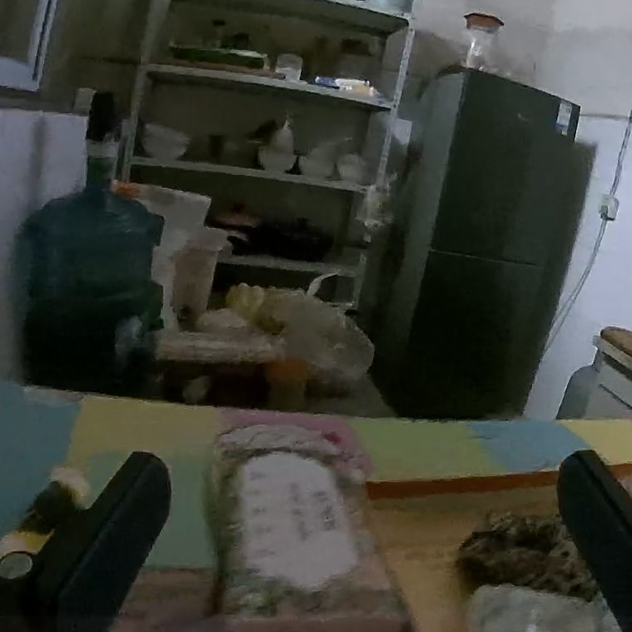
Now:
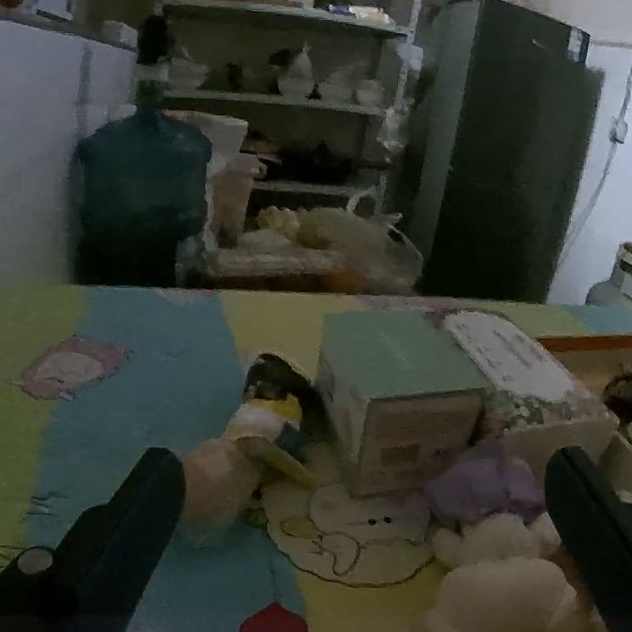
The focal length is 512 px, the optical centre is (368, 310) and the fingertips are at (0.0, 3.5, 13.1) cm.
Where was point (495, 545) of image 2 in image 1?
out of view
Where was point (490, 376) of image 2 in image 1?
[238, 550]
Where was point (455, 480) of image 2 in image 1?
out of view
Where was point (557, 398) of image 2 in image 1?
[317, 584]
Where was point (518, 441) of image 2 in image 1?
[244, 630]
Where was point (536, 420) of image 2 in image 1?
[269, 610]
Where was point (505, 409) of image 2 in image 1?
[237, 592]
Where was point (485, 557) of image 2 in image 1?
out of view
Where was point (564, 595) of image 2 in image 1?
out of view
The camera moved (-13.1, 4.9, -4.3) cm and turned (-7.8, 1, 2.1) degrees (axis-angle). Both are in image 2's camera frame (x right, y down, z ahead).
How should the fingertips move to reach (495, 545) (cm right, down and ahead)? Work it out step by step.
In image 1: out of view, so can't triangulate
Depth ≈ 20.0 cm
Right of the camera ≈ 5.5 cm
Down from the camera ≈ 10.2 cm
Offset = (right, down, depth) - fingertips = (5.5, 10.2, 20.0) - (0.0, 3.5, 13.1) = (5.5, 6.7, 6.9) cm
Between the fingers? no
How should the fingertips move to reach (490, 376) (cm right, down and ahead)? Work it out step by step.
In image 1: (238, 550)
Lens distortion: large, but it mostly cancels out here
Corrected for the turn = (238, 550) rotated by (7.8, -1, -2.1) degrees = (243, 475)
Parallax in x = 243 - 490 = -247 px
Pixels from centre = 243 - 368 = -125 px
Depth = (focal length * move right - pixels from centre * move ahead) / parallax = (512 * (-13.1) - (-125) * (-4.3)) / (-247) = (-6707.2 - 537.5) / (-247) = -7244.7 / (-247) = 29.3 cm
Right of the camera ≈ 7.2 cm
Down from the camera ≈ 3.9 cm
Offset = (right, down, depth) - fingertips = (7.2, 3.9, 29.3) - (0.0, 3.5, 13.1) = (7.2, 0.4, 16.2) cm
Between the fingers? no
